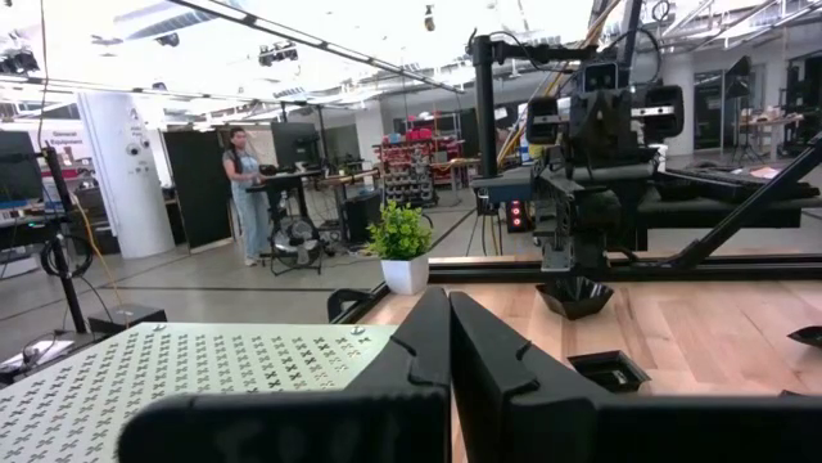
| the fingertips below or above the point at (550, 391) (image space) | above |
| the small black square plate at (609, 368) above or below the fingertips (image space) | below |
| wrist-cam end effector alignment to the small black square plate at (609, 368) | 178 mm to the right, 202 mm down |
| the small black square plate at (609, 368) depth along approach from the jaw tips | 237 mm |
